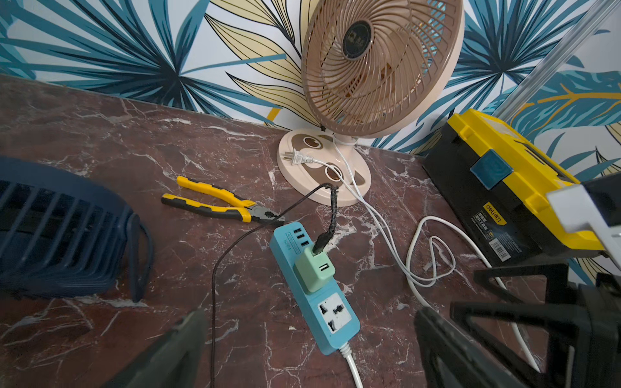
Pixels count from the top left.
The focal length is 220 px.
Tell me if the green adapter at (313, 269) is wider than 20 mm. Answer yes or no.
Yes
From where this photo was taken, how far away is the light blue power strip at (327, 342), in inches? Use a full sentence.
Along the camera's viewing axis, the light blue power strip at (327, 342) is 10 in out.
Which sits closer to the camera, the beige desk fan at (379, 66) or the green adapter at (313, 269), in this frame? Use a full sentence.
Looking at the beige desk fan at (379, 66) and the green adapter at (313, 269), the camera sits closer to the green adapter.
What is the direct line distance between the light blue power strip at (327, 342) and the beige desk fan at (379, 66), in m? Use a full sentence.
Measured point to point, the light blue power strip at (327, 342) and the beige desk fan at (379, 66) are 0.33 m apart.
